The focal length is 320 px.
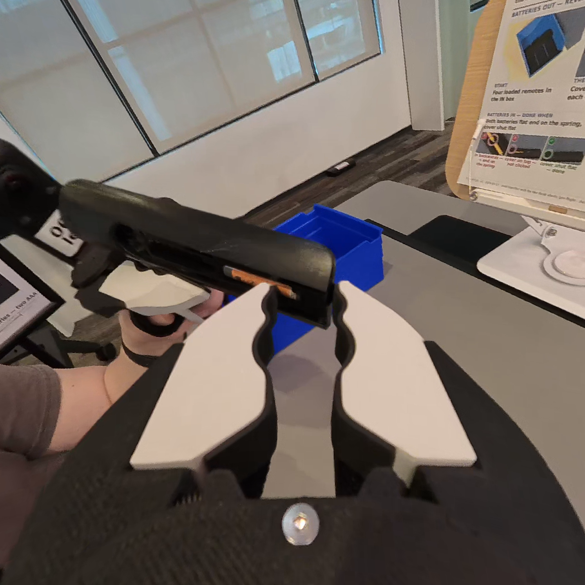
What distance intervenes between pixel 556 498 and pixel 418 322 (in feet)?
1.445

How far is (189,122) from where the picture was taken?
103.73 inches

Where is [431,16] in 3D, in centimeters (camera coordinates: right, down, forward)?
(115.1, -226.2, 262.3)

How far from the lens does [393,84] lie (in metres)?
3.127

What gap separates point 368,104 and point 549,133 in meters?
3.258

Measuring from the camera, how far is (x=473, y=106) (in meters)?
0.413

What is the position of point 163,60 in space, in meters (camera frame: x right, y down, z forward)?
(-0.927, -1.686, 2.416)

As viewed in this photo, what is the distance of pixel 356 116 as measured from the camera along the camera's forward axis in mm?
3118

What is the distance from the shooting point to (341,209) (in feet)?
2.776

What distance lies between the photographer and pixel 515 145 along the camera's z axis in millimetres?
373

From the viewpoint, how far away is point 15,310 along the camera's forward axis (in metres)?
0.800

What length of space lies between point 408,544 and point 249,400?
0.043 metres

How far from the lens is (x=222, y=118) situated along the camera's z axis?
2722 millimetres

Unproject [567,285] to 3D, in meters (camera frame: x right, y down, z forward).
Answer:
(0.382, -0.010, 0.420)

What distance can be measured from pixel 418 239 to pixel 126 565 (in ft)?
2.169

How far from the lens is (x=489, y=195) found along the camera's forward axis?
0.398 metres

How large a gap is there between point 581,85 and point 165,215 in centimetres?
41.4

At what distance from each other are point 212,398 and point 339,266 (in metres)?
0.431
